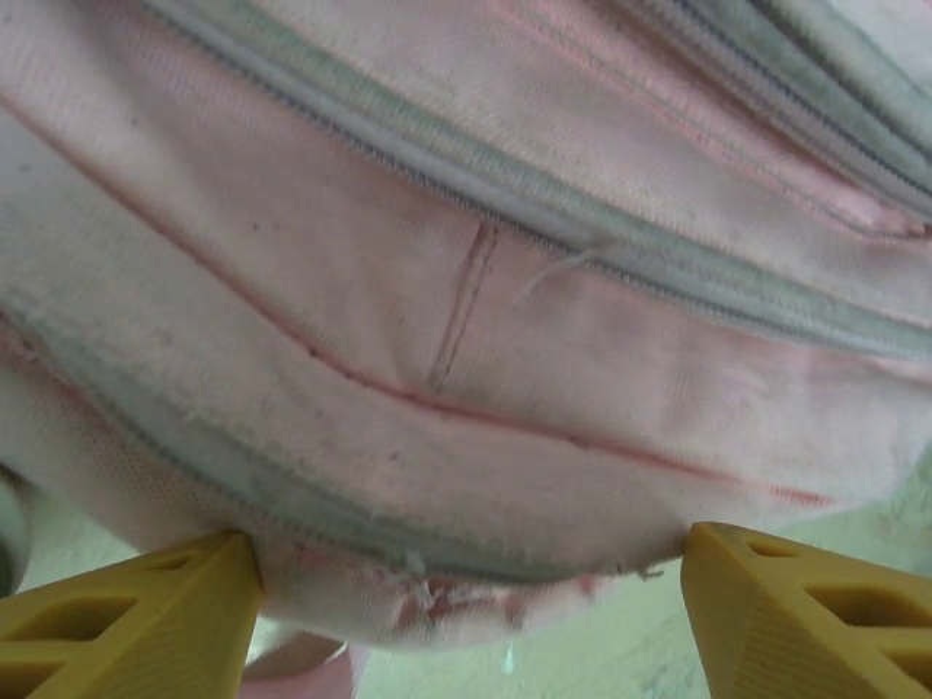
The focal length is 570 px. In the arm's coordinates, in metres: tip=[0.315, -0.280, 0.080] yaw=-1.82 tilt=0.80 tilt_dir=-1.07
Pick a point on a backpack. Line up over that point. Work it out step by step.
Backpack: pixel (267, 273)
Where the gripper would land: (472, 561)
Error right in the image: about -0.030 m
Error up in the image: about 0.047 m
Image right, in the arm's axes = (cos(yaw), sin(yaw)) = (cos(-1.82), sin(-1.82)) = (-0.247, -0.969)
Image up, in the arm's axes = (-sin(yaw), cos(yaw)) = (0.969, -0.247)
Move = error right * image right + error up * image up = -0.030 * (-0.247, -0.969) + 0.047 * (0.969, -0.247) = (0.053, 0.017) m
Goal = tip + move = (0.315, -0.280) + (0.053, 0.017) = (0.368, -0.263) m
Length of the move = sqrt(0.053^2 + 0.017^2) = 0.056 m
Lined up before the move (within 0.02 m)? 0.056 >= 0.02, so no
